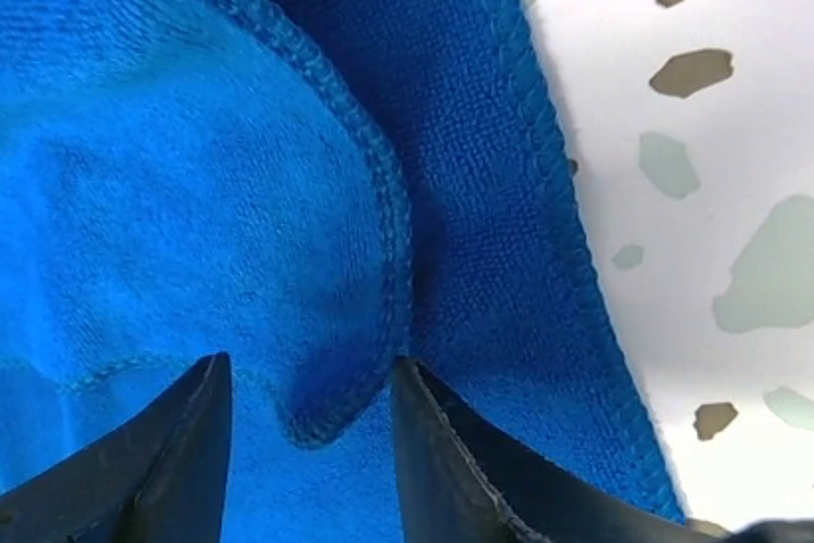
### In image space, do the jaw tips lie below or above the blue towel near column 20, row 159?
The jaw tips appear below the blue towel near column 20, row 159 in the photo.

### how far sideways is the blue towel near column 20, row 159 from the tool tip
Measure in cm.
It comes to 5.9 cm to the left.

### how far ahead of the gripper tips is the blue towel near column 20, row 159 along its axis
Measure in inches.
1.6 in or so.

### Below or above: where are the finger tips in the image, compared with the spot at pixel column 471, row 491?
In the image, the finger tips are above the spot at pixel column 471, row 491.

